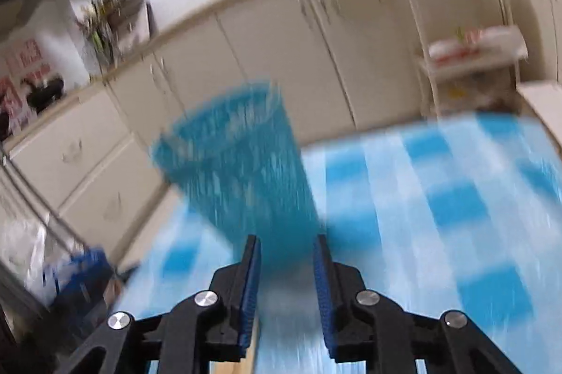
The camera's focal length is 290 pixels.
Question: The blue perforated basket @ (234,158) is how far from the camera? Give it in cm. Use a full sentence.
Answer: From the viewpoint of this photo, the blue perforated basket @ (234,158) is 20.5 cm away.

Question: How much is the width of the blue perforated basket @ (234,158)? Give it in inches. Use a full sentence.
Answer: The breadth of the blue perforated basket @ (234,158) is about 4.0 in.

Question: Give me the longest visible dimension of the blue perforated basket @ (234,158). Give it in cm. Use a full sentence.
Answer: The length of the blue perforated basket @ (234,158) is about 19.2 cm.

